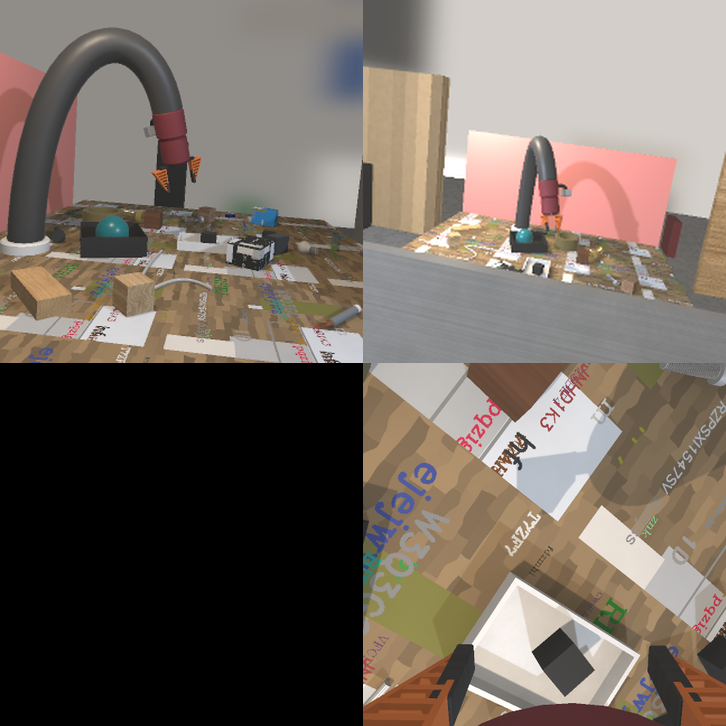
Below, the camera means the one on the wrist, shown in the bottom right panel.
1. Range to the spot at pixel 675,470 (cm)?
27.9
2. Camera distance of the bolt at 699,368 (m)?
0.257
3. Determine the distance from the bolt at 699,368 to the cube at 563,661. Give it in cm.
24.3
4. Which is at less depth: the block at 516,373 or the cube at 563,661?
block
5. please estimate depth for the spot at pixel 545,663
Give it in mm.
237
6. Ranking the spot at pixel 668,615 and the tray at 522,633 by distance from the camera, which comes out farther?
spot at pixel 668,615
